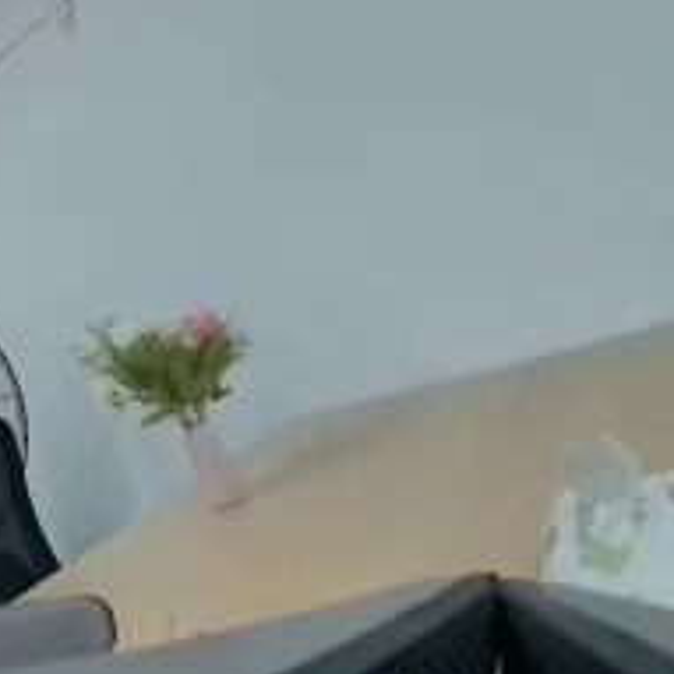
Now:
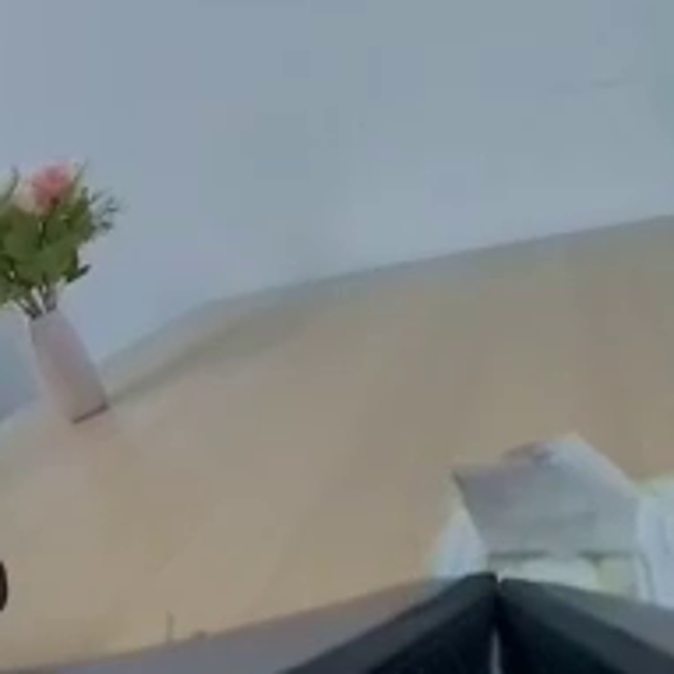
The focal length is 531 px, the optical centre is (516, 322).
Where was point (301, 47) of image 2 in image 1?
[372, 205]
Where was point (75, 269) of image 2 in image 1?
[219, 391]
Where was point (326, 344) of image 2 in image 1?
[422, 441]
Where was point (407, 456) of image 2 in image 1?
[506, 503]
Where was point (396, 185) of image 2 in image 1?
[458, 312]
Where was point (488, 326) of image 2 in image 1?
[548, 418]
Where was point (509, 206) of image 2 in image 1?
[552, 323]
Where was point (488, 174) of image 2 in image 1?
[532, 298]
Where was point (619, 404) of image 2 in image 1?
[645, 457]
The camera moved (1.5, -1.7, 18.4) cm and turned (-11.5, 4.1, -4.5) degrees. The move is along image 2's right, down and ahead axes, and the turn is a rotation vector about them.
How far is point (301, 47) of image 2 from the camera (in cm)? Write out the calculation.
In image 1: (372, 205)
Lens distortion: too large to triangulate
Depth ≈ 81.5 cm
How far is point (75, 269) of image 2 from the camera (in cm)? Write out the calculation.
In image 1: (219, 391)
Lens distortion: too large to triangulate
Depth ≈ 50.5 cm
